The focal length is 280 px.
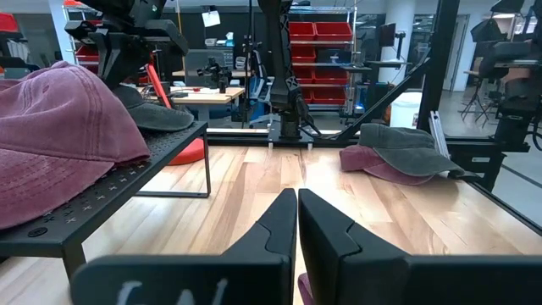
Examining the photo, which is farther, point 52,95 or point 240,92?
point 240,92

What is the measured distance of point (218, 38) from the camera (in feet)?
14.255

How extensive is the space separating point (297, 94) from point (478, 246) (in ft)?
1.655

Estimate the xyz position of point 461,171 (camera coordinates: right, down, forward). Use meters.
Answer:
(0.392, 0.034, 0.565)

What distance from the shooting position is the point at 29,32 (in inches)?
128.02

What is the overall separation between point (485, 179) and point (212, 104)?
167.2 cm

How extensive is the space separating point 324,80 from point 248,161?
424.3cm

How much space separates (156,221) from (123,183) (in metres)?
0.205

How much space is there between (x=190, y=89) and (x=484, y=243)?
2378mm

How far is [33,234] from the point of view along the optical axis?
171mm

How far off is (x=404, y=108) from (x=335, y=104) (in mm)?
1394

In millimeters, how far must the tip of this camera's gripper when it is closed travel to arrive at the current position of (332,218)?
33

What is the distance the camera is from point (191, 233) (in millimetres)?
398

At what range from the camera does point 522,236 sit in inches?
15.45

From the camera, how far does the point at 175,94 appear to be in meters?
2.127

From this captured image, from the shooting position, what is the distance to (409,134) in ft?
2.002

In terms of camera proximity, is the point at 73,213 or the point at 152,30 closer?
the point at 73,213

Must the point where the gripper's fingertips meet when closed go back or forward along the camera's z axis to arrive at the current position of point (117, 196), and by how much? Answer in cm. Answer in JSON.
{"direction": "forward", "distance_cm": 11.1}

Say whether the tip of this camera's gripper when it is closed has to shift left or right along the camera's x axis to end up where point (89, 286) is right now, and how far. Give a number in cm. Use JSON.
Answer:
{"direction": "left", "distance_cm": 3.4}

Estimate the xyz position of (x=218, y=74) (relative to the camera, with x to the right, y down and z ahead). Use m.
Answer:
(-0.507, -0.744, 2.517)

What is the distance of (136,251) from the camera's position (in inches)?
14.17

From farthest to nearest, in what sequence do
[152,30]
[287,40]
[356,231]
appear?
[287,40], [152,30], [356,231]

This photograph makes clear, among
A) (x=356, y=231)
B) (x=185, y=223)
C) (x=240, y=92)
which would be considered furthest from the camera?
(x=240, y=92)

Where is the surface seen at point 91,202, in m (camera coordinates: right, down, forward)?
(-0.141, 0.036, 0.210)

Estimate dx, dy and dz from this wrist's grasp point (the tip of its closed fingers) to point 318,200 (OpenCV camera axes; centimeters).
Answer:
(0.5, -0.4, -1.8)

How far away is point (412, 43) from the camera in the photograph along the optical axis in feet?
13.658

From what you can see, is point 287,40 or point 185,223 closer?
point 185,223
